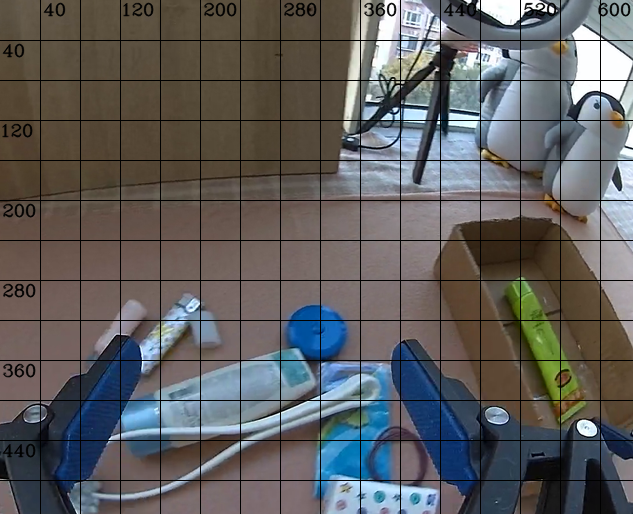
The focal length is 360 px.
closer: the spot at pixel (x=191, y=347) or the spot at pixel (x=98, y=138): the spot at pixel (x=191, y=347)
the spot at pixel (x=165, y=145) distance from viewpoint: 376 mm
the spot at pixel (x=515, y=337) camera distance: 322 mm
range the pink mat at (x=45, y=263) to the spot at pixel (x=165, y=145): 195 mm
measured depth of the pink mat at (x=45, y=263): 297 mm
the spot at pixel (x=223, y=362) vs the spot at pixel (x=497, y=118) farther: the spot at pixel (x=497, y=118)
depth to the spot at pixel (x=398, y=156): 514 mm
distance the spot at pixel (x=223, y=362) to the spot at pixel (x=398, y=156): 393 mm
